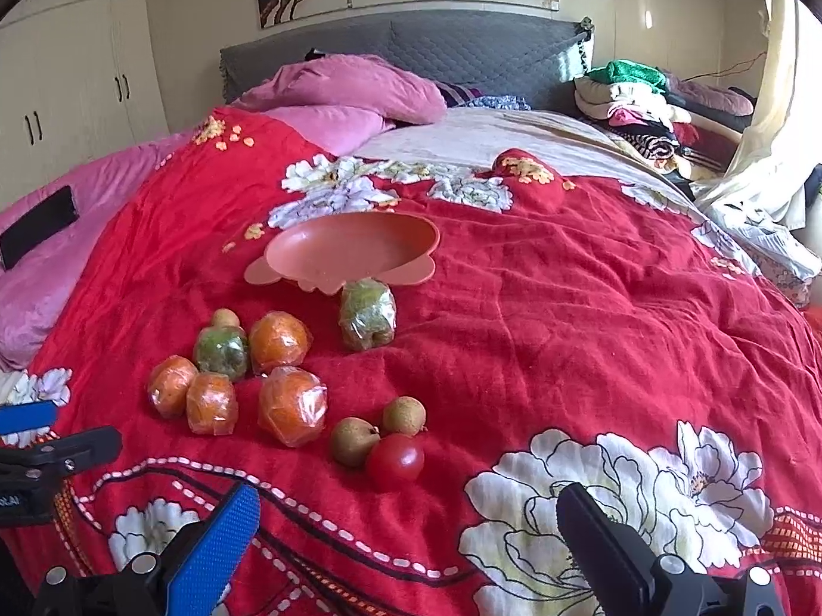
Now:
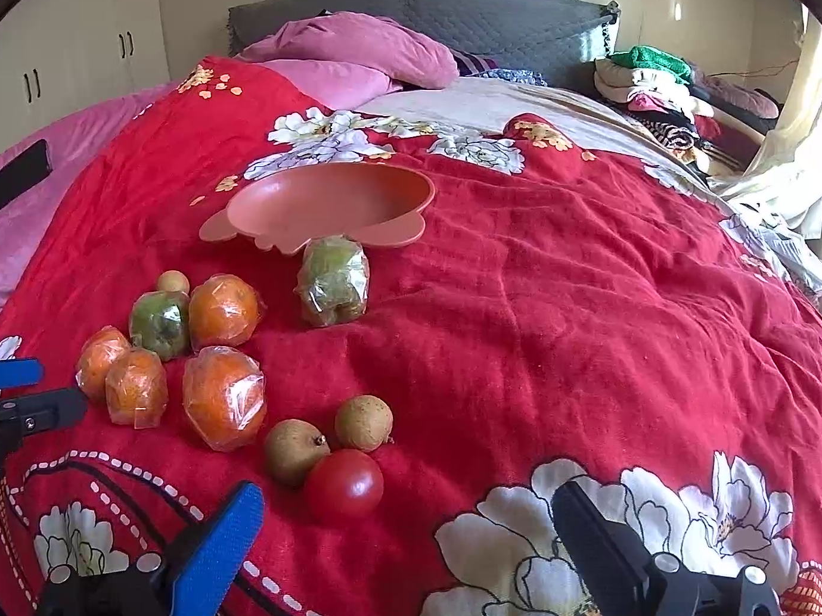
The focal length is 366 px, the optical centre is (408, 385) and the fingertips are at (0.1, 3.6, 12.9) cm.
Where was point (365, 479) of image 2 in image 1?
[411, 453]
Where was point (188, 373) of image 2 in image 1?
[266, 387]
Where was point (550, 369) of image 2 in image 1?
[539, 368]
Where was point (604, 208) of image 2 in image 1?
[582, 235]
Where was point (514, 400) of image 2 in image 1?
[513, 392]
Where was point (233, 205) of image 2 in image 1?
[270, 253]
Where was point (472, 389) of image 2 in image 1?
[482, 387]
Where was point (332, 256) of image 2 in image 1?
[367, 295]
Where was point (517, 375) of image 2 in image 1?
[514, 375]
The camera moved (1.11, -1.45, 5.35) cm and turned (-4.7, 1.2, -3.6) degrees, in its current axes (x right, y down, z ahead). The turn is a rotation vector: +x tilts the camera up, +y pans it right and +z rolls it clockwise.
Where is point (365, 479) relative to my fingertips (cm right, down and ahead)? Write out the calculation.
In image 1: (411, 453)
Lens distortion: small
With the camera's turn undone = (411, 453) rotated by (4.7, -1.2, 3.6) degrees = (400, 422)
Shift in y = 422 − 479 = -57 px
Pixels from centre = 422 − 385 = 37 px
Depth = (focal length × move down − pixels from centre × move ahead) / shift = (366 × (-1.45) − 37 × 5.35) / (-57) = (-530.7 − 197.95) / (-57) = -728.65 / (-57) = 12.8 cm
Right of the camera = (x − centre x) × depth / focal length = (365 − 408) × 12.8 / 366 = -1.5 cm
Down from the camera = (y − centre y) × depth / focal length = (479 − 385) × 12.8 / 366 = 3.3 cm
From the fingertips = (right, down, depth) − fingertips = (-1.5, 3.3, 12.8) − (0.1, 3.6, 12.9) = (-1.6, -0.3, -0.1) cm
Would closing now pinch that exact spot? yes
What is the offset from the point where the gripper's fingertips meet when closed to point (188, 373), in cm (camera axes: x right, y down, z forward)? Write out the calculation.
In image 1: (266, 387)
Lens distortion: too large to triangulate
Estimated depth ≈ 13.5 cm
Right of the camera ≈ -9.3 cm
Down from the camera ≈ -0.5 cm
From the fingertips = (right, down, depth) − fingertips = (-9.3, -0.5, 13.5) − (0.1, 3.6, 12.9) = (-9.4, -4.1, 0.6) cm
Would closing now pinch that exact spot? no
